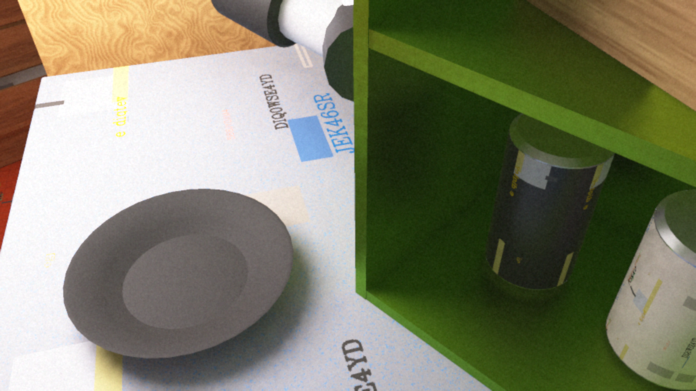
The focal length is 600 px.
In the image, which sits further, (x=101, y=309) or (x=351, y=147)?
(x=351, y=147)

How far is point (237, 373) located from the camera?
40.1cm

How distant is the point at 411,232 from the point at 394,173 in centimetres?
7.6

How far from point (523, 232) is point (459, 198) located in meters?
0.095

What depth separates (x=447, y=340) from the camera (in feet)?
1.331

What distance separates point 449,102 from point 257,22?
18.7cm

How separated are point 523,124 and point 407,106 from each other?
0.080 metres

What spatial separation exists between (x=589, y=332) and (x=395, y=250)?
146 mm

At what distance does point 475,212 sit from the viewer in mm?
501

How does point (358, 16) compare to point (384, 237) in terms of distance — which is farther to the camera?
point (384, 237)

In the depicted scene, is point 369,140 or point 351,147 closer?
point 369,140

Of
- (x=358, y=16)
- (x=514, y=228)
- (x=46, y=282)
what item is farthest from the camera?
(x=46, y=282)

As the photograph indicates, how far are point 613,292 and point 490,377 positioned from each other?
0.123 meters

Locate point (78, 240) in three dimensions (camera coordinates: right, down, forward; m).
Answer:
(-0.225, 0.037, 0.498)

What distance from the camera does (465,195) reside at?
49.7 centimetres

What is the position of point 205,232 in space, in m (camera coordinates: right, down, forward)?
(-0.119, 0.031, 0.496)

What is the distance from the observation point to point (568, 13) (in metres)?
0.297

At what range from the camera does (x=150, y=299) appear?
44.4cm

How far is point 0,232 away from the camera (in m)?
1.662

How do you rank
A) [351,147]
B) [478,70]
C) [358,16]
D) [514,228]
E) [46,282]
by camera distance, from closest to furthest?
[478,70] < [358,16] < [514,228] < [46,282] < [351,147]

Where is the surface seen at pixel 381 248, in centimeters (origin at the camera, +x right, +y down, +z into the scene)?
(2.4, 3.8, 42.6)

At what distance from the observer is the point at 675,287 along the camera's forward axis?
329 millimetres

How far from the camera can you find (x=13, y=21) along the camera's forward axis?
1683 millimetres
